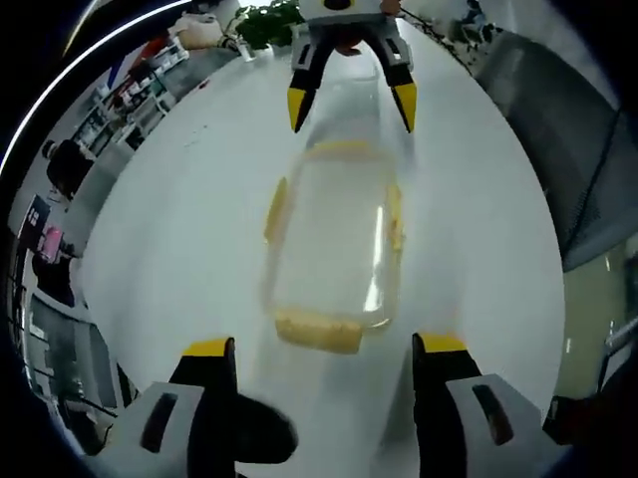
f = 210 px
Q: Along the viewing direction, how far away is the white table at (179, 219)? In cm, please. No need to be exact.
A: Close to 25 centimeters.
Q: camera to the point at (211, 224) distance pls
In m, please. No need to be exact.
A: Depth: 0.23 meters.
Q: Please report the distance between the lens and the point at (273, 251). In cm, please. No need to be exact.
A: The point at (273, 251) sits about 19 centimeters away.
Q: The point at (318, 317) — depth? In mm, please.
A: Roughly 155 millimeters.
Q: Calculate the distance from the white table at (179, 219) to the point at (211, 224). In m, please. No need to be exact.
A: My estimate is 0.08 meters.
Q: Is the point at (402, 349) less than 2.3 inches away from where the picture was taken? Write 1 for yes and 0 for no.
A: 0
